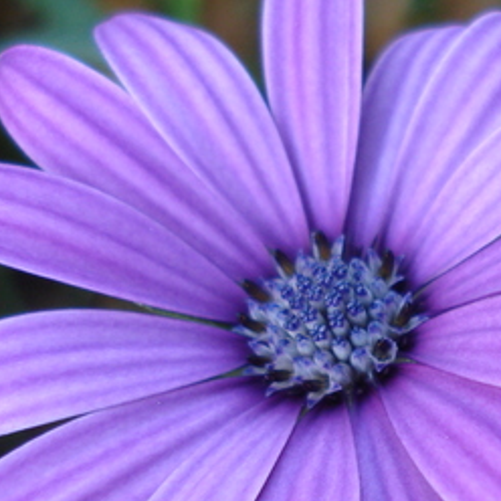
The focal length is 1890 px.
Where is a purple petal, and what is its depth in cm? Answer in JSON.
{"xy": [59, 233], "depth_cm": 12.7}
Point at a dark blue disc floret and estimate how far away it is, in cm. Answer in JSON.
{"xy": [328, 322], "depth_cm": 13.8}
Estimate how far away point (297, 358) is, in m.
0.137
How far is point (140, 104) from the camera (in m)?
0.132
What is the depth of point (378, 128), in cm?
13.8
